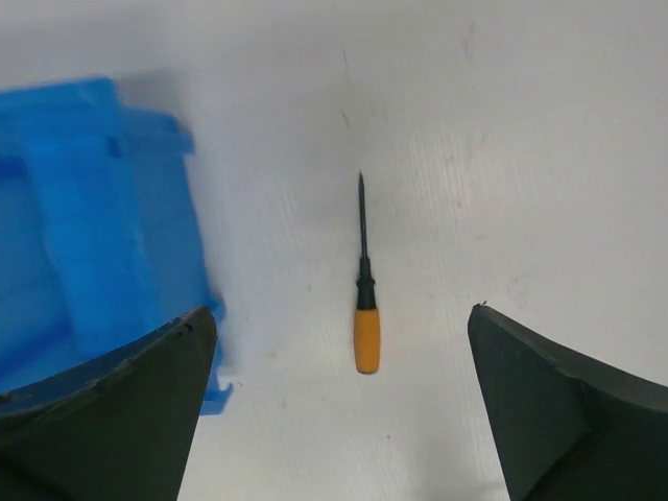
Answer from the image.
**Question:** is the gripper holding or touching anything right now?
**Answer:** no, the jaws are open with nothing held between them.

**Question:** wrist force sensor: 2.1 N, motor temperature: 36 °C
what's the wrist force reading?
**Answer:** 2.1 N

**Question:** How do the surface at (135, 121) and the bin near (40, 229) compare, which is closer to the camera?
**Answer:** the surface at (135, 121)

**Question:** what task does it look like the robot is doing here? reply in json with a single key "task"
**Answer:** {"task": "probably picking up the screwdriver and putting it in the blue bin"}

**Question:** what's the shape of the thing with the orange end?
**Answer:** it's long and thin, with a rounded handle and a narrow pointed tip.

